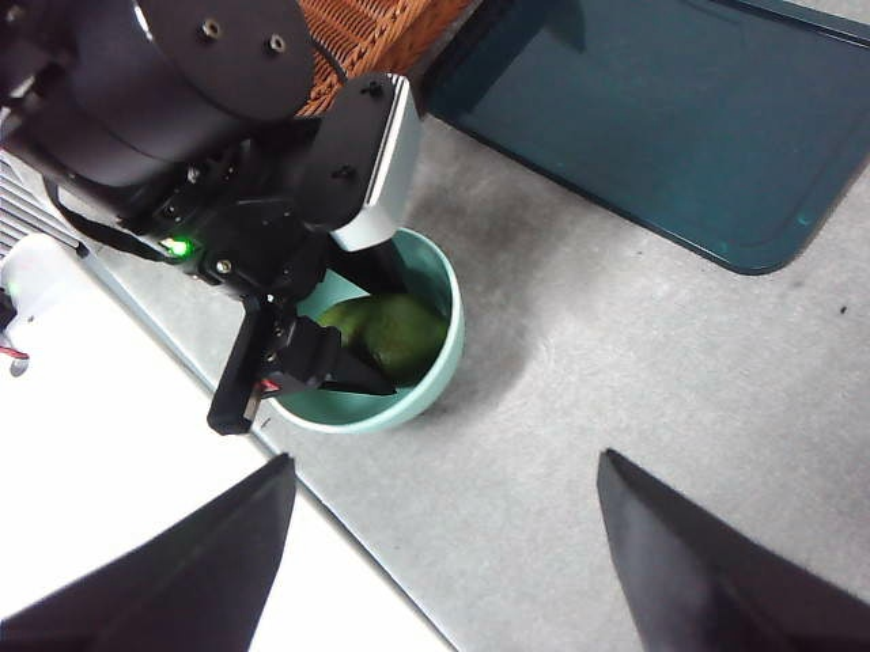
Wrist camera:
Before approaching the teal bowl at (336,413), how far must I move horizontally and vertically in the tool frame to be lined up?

5.8 centimeters left; 8.9 centimeters down

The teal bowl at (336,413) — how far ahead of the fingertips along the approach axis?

18.0 centimeters

